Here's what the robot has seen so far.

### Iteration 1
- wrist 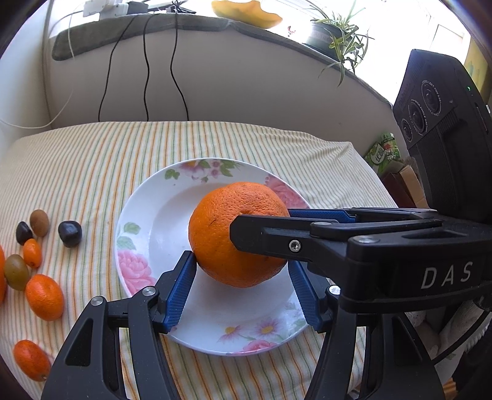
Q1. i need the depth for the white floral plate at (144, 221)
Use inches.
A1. The white floral plate at (144, 221) sits about 5.4 inches away.

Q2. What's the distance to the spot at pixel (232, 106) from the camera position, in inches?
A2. Its depth is about 16.9 inches.

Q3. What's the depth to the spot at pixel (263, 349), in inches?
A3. Close to 3.5 inches.


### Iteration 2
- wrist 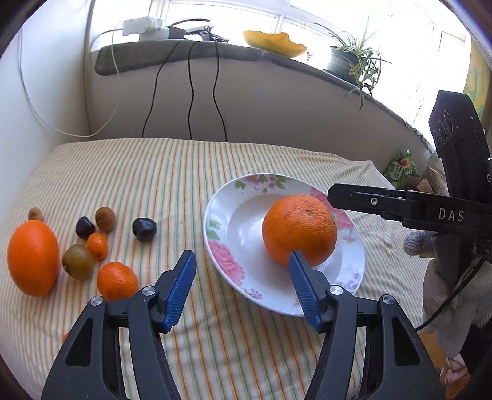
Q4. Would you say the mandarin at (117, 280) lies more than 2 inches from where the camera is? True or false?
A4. True.


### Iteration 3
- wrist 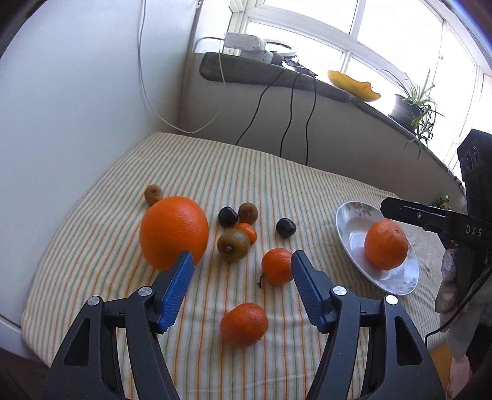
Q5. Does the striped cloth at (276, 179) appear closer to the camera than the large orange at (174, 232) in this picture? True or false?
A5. False.

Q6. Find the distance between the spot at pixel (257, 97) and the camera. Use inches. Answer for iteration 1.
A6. Around 16.7 inches.

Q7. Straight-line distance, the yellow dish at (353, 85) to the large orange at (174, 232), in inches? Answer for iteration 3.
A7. Just about 22.5 inches.


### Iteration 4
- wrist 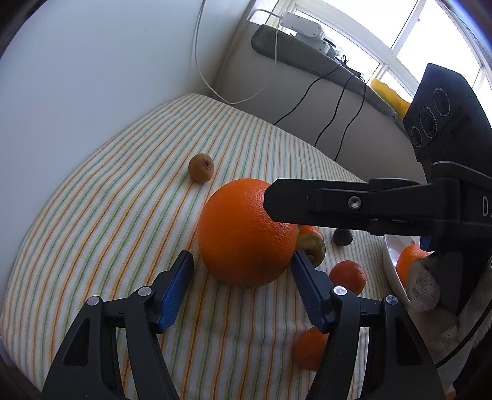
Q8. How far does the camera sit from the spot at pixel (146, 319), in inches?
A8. That's 2.3 inches.

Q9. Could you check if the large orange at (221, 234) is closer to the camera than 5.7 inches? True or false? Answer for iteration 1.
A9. True.


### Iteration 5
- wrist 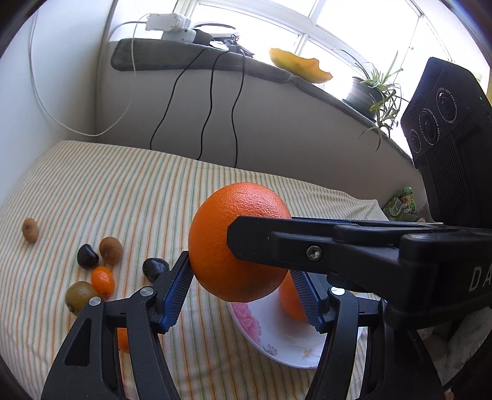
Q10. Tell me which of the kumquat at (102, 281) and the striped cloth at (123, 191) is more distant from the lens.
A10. The striped cloth is further.

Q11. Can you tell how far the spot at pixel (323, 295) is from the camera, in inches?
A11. I'd estimate 2.7 inches.

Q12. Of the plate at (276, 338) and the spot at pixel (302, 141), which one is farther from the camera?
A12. Looks like the spot at pixel (302, 141).


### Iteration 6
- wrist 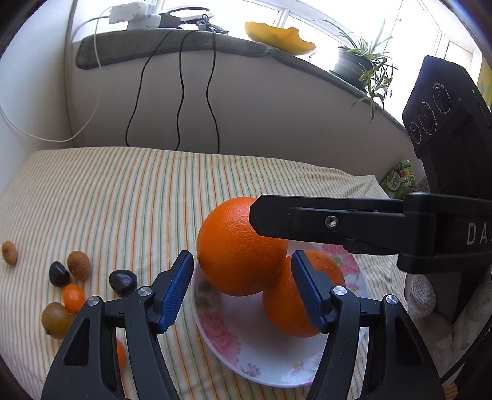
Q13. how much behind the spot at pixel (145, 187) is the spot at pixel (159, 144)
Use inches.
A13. It's 7.3 inches deeper.

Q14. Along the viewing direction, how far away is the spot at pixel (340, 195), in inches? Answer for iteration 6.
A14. Estimated at 12.3 inches.

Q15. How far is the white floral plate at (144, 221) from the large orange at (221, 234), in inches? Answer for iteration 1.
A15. My estimate is 3.0 inches.

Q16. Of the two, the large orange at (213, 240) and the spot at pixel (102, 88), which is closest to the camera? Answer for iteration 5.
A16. The large orange at (213, 240).

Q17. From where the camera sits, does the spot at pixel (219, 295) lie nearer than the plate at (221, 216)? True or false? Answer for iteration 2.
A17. True.

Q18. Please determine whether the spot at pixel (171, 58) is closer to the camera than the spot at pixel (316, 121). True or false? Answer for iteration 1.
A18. True.

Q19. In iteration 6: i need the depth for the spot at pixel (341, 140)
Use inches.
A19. Close to 19.7 inches.

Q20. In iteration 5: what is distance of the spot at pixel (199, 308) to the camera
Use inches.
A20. Somewhere near 6.0 inches.

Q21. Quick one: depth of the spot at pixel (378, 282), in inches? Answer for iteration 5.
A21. 1.3 inches.

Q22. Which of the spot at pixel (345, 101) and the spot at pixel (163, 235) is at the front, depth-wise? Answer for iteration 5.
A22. The closer one is the spot at pixel (163, 235).

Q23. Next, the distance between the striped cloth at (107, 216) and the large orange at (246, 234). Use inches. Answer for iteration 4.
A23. approx 4.1 inches

